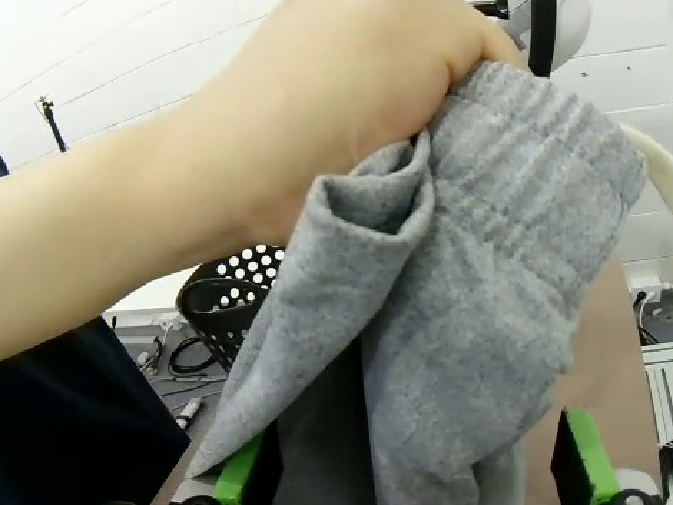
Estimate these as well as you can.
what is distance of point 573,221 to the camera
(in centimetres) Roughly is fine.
Depth: 11 centimetres.
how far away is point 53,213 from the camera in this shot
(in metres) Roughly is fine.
0.16 metres or so.
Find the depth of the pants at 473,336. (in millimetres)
I'd estimate 104 millimetres.
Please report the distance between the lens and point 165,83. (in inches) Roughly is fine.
I'd say 77 inches.
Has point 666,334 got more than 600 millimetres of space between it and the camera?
Yes.
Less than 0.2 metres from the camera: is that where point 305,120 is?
Yes.
